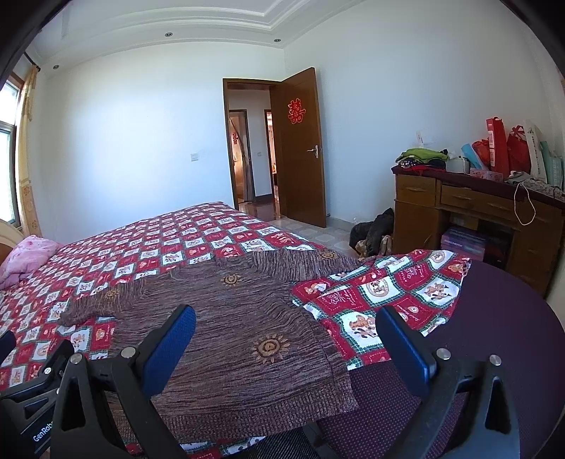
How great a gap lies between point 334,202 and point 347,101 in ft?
3.909

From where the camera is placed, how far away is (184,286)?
504 mm

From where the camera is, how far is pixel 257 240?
2.514 feet

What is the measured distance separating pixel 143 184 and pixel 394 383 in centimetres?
264.8

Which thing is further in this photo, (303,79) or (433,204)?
(303,79)

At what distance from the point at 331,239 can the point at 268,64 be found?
2.642 m

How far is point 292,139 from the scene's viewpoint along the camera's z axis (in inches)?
104.00

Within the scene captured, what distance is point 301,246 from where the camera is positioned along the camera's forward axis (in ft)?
2.260

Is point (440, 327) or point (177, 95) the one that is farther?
point (177, 95)

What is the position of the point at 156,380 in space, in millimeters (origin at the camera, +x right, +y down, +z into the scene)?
(-51, 55, 63)

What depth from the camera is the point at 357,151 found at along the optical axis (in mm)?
1978

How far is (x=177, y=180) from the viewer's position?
224.3 centimetres

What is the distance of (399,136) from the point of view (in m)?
1.524

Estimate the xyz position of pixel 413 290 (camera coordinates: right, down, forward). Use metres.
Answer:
(0.268, 0.099, 0.391)

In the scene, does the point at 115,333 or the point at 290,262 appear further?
the point at 290,262

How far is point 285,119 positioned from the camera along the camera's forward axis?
2.615 metres

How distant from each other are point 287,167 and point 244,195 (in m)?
1.848

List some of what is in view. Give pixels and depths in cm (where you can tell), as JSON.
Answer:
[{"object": "wooden dresser", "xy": [469, 218]}, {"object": "sweater", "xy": [225, 331], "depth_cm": 35.6}, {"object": "door", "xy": [300, 147], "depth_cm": 257.4}]
